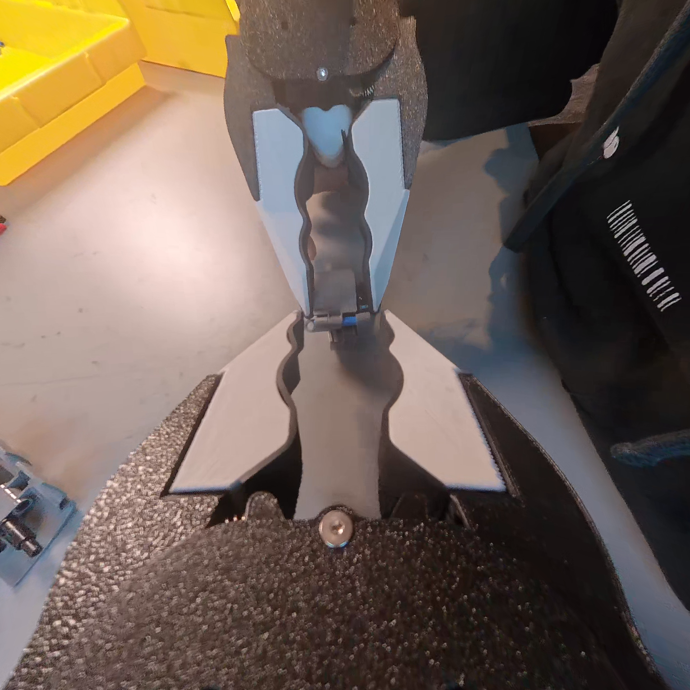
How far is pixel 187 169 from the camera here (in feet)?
0.872

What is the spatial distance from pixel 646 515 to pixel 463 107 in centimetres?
31.9

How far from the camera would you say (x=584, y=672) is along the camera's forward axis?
3.8 centimetres

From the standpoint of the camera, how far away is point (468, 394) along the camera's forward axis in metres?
0.087

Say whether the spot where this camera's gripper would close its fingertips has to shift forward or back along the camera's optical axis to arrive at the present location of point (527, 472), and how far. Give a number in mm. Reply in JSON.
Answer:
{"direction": "back", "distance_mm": 87}

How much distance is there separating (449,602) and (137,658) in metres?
0.044

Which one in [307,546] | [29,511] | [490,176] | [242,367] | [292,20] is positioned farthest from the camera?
[490,176]

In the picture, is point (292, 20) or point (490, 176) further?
point (490, 176)

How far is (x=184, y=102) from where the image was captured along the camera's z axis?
31.2 centimetres

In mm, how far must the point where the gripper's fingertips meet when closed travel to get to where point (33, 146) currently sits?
346

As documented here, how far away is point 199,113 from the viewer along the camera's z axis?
0.303 meters

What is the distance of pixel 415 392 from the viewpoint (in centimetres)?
8.8

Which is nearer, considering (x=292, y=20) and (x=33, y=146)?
(x=292, y=20)

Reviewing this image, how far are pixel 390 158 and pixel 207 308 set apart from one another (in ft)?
0.487

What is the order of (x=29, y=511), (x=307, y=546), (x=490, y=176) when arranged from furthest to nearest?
1. (x=490, y=176)
2. (x=29, y=511)
3. (x=307, y=546)

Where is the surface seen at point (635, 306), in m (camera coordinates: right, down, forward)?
(0.136, -0.018, 0.136)

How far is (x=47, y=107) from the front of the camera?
0.825 feet

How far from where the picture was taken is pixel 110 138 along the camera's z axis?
11.37 inches

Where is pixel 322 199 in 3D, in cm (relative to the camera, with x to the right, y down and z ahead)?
(-1.9, -12.2, 24.3)

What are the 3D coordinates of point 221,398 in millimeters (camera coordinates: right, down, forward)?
(-36, 16, 85)

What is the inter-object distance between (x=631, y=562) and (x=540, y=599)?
0.497 feet

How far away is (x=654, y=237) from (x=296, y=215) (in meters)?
0.156

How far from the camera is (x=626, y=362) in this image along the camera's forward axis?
139mm

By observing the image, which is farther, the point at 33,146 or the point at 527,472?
the point at 33,146

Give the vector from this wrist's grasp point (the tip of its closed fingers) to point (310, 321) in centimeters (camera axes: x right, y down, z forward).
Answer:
(-1.9, 0.1, 1.0)

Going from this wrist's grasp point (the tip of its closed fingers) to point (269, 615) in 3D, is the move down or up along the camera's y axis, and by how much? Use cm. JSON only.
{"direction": "down", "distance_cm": 5.4}

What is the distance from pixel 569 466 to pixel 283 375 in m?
0.159
